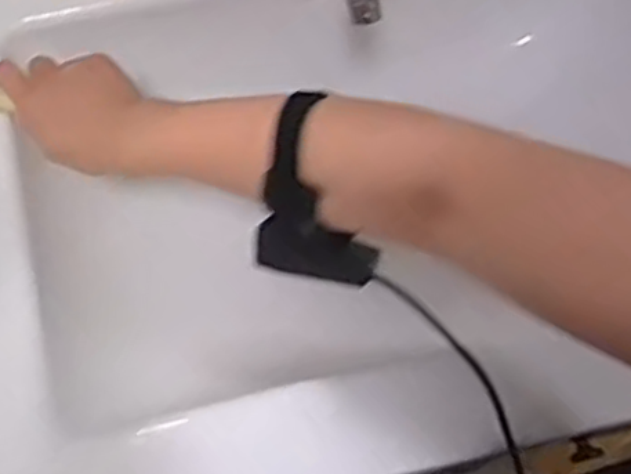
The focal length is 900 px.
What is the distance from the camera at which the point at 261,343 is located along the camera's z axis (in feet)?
2.375

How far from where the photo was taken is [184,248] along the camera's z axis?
0.720 meters

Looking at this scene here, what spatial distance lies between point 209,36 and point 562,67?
0.293m

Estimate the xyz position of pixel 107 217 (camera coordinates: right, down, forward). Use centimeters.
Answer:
(-16.4, -1.6, 69.1)

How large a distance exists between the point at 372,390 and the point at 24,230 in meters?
0.264

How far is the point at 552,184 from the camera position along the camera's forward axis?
381mm

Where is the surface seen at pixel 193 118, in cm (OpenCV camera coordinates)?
(-7.6, -7.4, 54.8)

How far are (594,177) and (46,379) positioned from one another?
0.388m

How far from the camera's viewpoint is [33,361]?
0.603 metres

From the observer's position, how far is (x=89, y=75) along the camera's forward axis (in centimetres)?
60.1

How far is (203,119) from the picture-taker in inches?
21.59

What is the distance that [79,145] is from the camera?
0.576 m

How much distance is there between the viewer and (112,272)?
0.677m

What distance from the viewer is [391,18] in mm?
771

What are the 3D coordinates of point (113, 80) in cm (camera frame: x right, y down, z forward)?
(-14.0, -10.8, 60.3)
